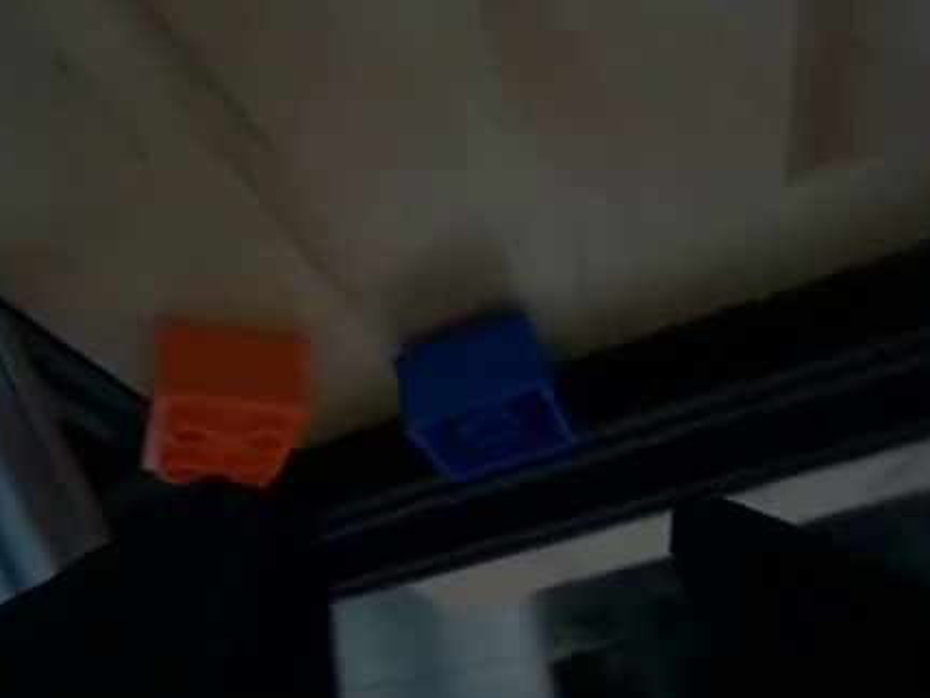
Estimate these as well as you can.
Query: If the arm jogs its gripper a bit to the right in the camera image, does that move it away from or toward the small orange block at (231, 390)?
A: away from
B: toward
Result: A
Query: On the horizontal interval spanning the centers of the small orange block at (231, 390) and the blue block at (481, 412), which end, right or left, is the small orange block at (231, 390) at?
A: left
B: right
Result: A
